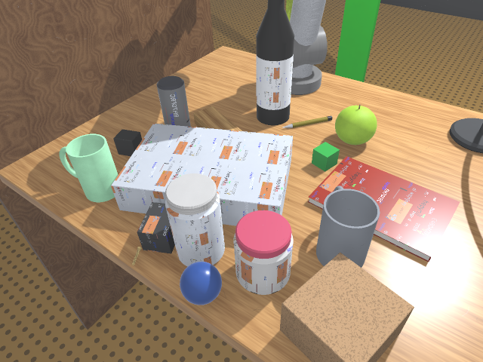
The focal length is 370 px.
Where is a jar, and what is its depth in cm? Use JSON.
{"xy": [263, 252], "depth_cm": 45.0}
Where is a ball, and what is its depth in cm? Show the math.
Location: (201, 283)
Opposite edges: (200, 262), (200, 305)
Apparent span = 305 − 262 = 43 px
True span ≈ 5.4 cm
Distance = focal length × true span / apparent span = 370 × 5.4 / 43 = 46.5 cm
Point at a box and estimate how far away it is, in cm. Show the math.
Location: (213, 154)
Opposite edges: (123, 168), (287, 182)
Apparent span = √((287 − 123)² + (182 − 168)²) = 165 px
True span ≈ 28.2 cm
Distance = focal length × true span / apparent span = 370 × 28.2 / 165 = 63.2 cm
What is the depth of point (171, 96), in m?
0.70
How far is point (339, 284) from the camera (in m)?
0.45
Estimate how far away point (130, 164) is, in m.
0.64
